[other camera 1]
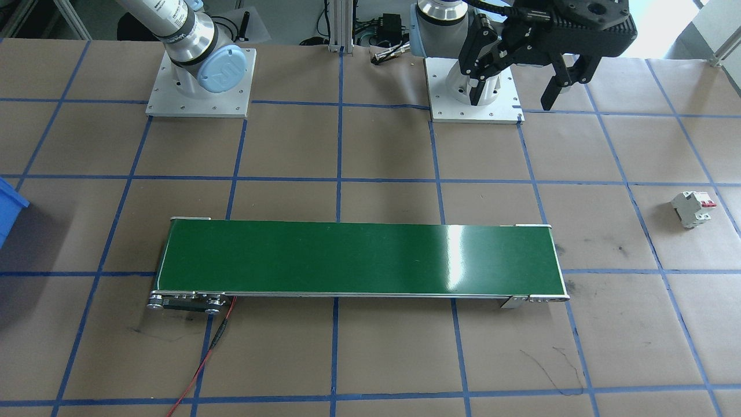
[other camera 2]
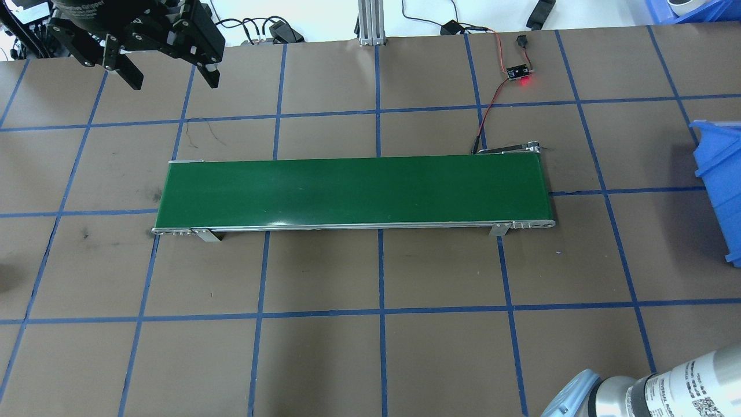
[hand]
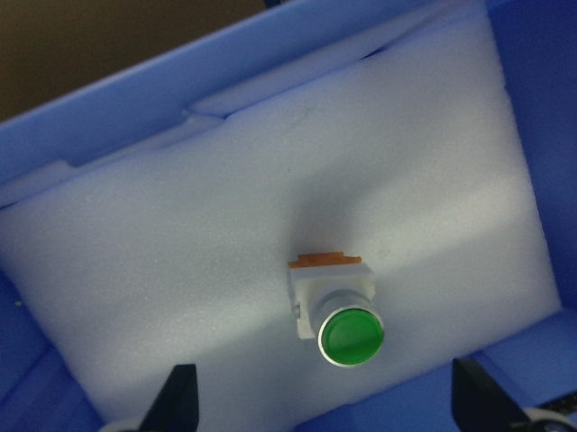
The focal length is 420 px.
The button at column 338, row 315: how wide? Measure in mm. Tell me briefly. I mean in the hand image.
29 mm, roughly.
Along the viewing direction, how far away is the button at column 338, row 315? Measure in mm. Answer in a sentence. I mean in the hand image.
It's about 184 mm away.
